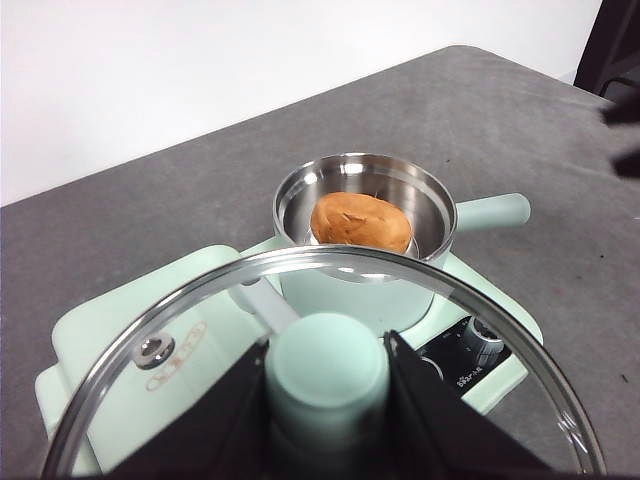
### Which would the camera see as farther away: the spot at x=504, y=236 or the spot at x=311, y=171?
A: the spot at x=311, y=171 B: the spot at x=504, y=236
B: the spot at x=504, y=236

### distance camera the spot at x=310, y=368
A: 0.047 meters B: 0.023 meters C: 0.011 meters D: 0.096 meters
D: 0.096 meters

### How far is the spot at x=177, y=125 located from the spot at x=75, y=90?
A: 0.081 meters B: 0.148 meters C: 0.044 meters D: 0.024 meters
B: 0.148 meters

